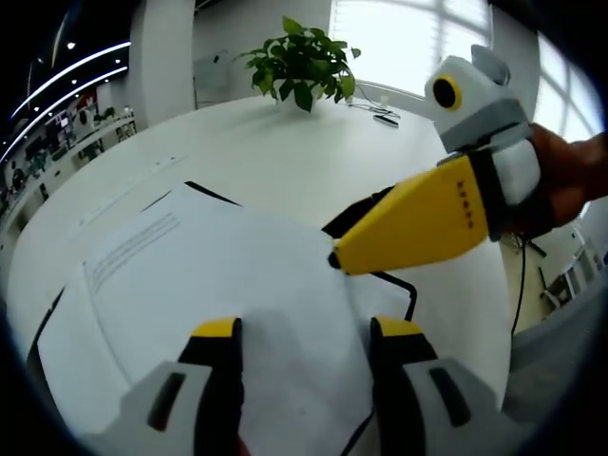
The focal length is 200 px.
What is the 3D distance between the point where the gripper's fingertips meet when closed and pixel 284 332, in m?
0.019

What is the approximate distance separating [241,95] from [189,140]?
2605 mm

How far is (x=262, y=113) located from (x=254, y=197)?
53.5 cm

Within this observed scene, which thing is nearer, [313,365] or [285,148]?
[313,365]

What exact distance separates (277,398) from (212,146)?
429 millimetres

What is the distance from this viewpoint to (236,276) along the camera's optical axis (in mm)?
144

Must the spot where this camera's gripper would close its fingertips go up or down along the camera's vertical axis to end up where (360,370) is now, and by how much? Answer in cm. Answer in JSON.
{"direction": "down", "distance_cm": 2.8}

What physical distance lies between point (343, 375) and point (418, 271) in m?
0.123

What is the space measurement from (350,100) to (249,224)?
1122mm

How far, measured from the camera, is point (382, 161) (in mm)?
349

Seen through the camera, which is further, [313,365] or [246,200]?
[246,200]

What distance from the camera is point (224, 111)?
675 millimetres

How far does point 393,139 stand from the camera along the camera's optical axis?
493 mm

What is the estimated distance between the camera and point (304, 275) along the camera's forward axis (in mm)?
149

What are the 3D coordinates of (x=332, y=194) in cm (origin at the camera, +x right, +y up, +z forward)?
(3.4, 4.3, 25.2)

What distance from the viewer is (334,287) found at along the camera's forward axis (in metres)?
0.142

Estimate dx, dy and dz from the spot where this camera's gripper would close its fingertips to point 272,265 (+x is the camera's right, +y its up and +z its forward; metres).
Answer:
(-0.031, 0.029, 0.039)

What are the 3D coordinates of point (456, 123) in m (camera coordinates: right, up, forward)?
(0.108, 0.075, 0.099)

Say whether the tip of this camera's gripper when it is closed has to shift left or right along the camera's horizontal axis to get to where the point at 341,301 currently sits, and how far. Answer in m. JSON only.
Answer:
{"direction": "right", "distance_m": 0.021}

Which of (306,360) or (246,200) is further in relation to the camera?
(246,200)

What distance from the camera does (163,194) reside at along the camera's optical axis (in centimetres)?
23.5

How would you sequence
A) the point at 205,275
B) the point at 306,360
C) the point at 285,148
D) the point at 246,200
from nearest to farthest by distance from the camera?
the point at 306,360 → the point at 205,275 → the point at 246,200 → the point at 285,148

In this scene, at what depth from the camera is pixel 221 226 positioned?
0.183 m

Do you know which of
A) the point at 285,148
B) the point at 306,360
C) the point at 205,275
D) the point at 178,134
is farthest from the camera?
the point at 178,134

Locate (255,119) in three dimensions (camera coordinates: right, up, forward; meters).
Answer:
(-0.161, 0.341, 0.547)

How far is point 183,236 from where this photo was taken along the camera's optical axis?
0.170m

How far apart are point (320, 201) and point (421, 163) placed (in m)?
0.297
